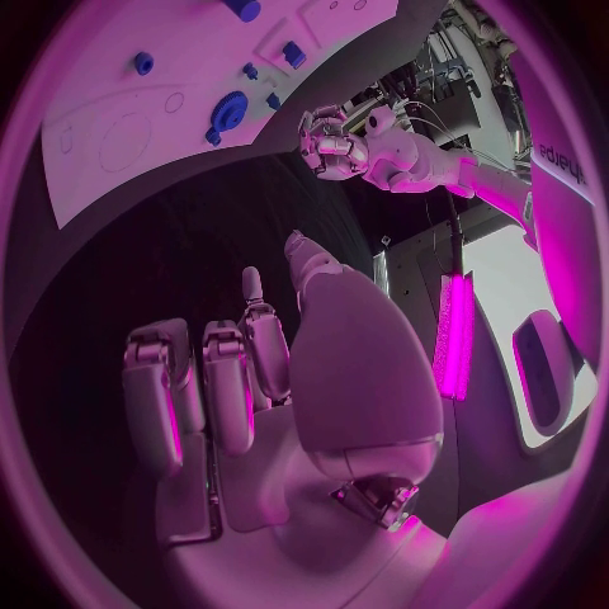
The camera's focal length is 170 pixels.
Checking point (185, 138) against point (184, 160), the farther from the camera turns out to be point (184, 160).
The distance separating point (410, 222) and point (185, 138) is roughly 318.6 cm.
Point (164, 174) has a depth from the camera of 19.8 cm.
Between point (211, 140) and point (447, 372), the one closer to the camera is point (211, 140).
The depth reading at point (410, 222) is 243.4 cm.
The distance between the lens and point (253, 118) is 25.2 cm.
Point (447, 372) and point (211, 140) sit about 78.4 cm from each other.
